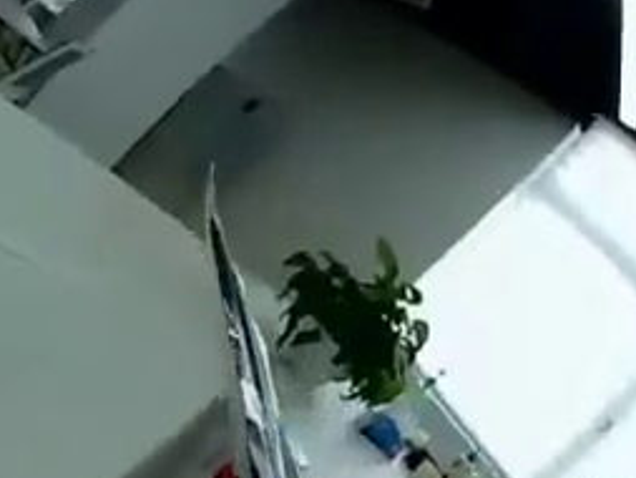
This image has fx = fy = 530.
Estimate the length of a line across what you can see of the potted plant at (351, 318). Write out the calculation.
True size ≈ 32.0 cm
Endpoints: (343, 266), (364, 400)
Size in the image = sqrt((364 - 343)^2 + (400 - 266)^2) = 136 px
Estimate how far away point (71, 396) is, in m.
0.470
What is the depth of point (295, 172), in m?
3.251
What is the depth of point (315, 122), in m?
3.308
